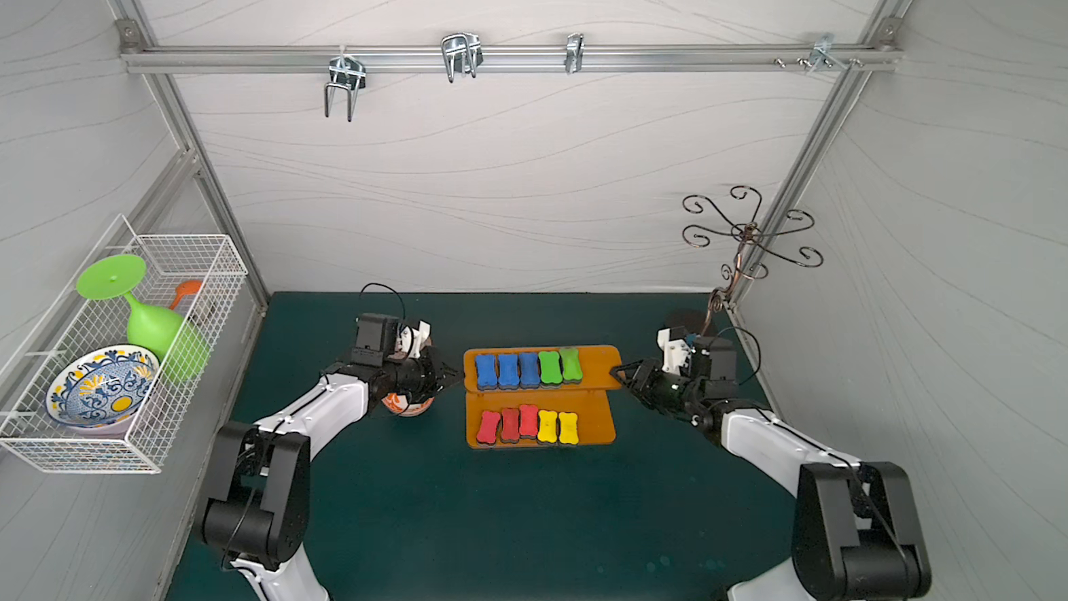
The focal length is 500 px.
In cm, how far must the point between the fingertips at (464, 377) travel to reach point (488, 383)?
5.3
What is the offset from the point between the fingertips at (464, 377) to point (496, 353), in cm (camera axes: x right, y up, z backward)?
6.0, 4.5, -0.8
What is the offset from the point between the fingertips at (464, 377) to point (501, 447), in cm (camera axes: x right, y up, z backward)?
7.0, -14.0, -6.5
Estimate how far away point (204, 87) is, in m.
0.881
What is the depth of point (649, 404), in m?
0.843
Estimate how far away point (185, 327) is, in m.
0.655
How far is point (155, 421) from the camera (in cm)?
59.6
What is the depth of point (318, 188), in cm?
103.3
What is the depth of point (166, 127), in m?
0.902
